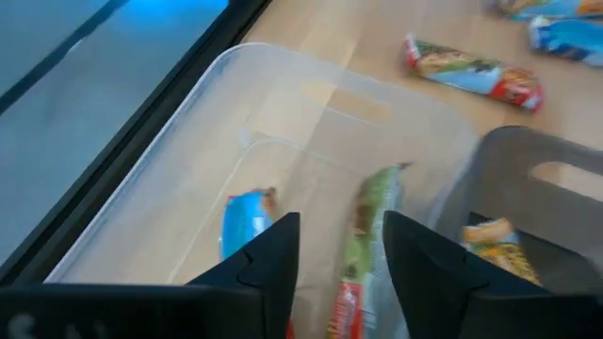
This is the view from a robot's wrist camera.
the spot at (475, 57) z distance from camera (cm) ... 25.9
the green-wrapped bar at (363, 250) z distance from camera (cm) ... 17.0
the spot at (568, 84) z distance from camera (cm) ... 27.6
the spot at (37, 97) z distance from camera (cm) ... 124.1
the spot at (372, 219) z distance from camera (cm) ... 17.5
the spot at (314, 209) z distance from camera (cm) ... 20.8
